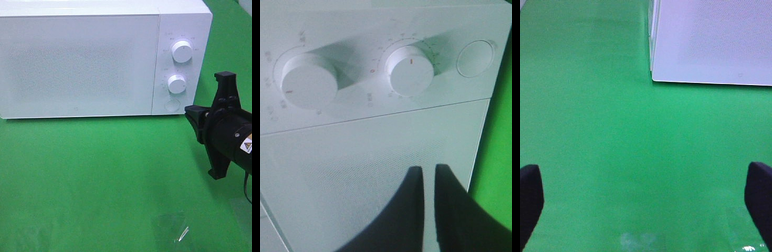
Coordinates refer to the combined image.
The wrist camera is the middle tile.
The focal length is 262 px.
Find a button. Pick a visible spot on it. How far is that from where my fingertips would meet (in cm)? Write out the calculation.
Where the fingertips would meet: pixel (423, 183), depth: about 12.0 cm
Button: pixel (474, 58), depth: about 22.4 cm
Forward = object depth - fingertip depth = 22.4 - 12.0 = 10.4 cm
Right of the fingertips: about 4.4 cm
Down from the fingertips: about -8.0 cm
Total distance = sqrt(forward^2 + right^2 + down^2) = sqrt(10.4^2 + 4.4^2 + (-8.0)^2) = 13.8 cm
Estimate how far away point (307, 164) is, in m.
0.245
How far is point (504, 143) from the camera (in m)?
0.264
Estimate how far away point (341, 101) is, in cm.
21.4
